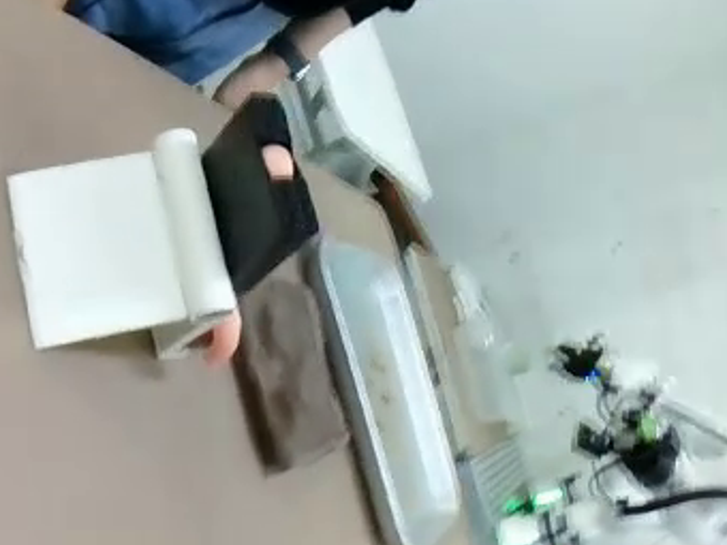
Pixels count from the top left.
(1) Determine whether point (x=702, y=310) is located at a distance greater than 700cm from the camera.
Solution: nope
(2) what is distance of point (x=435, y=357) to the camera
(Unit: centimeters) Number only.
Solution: 218.5
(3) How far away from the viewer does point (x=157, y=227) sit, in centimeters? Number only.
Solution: 42.0
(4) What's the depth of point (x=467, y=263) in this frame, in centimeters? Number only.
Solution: 403.5
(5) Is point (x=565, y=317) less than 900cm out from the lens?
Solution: yep
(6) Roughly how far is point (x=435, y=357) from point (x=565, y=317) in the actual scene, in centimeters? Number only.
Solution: 184.6
